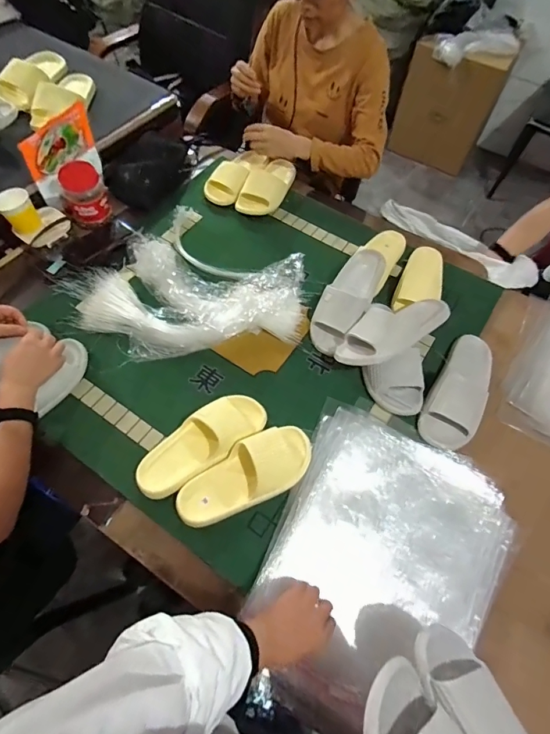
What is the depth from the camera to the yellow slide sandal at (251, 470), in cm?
72.4
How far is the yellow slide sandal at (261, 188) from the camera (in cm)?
110.9
